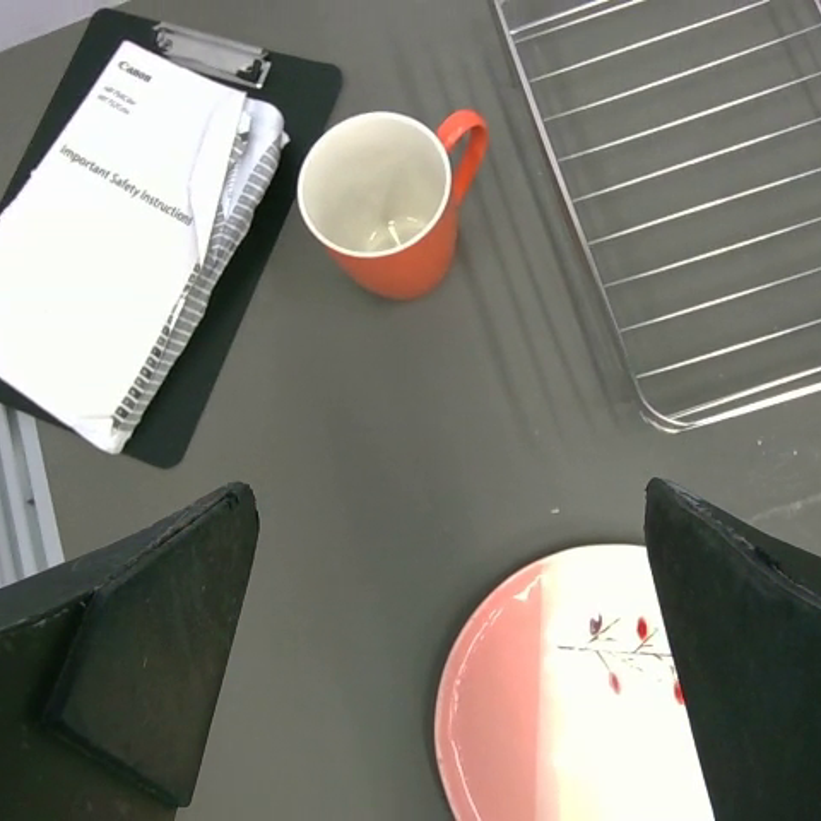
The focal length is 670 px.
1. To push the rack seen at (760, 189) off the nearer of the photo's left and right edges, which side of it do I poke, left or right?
left
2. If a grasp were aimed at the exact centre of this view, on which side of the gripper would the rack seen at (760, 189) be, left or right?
right
